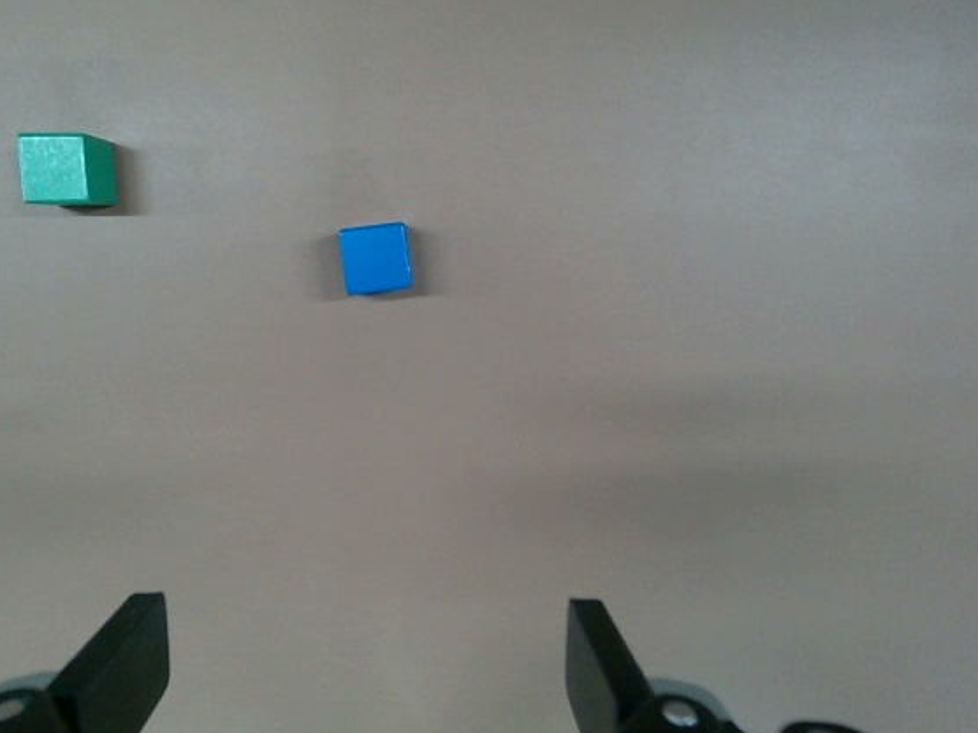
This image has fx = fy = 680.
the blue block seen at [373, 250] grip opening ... 5 cm.
